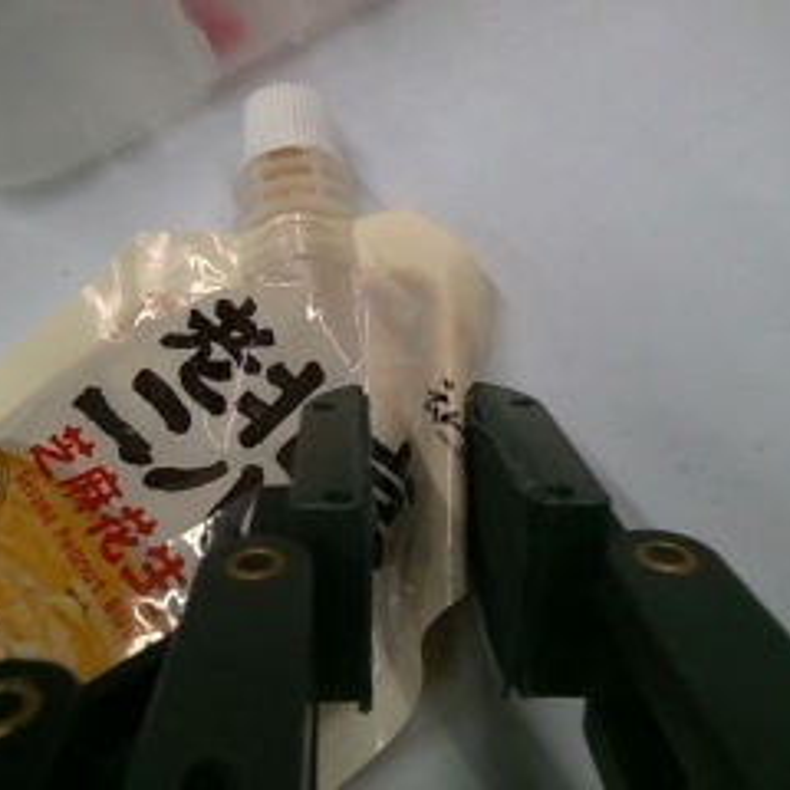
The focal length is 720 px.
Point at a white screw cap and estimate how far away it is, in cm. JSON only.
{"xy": [294, 126], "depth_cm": 12.9}
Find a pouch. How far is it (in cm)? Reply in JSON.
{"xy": [18, 528], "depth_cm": 10.5}
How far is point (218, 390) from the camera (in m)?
0.120
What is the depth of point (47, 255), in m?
0.152
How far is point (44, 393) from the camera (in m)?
0.126
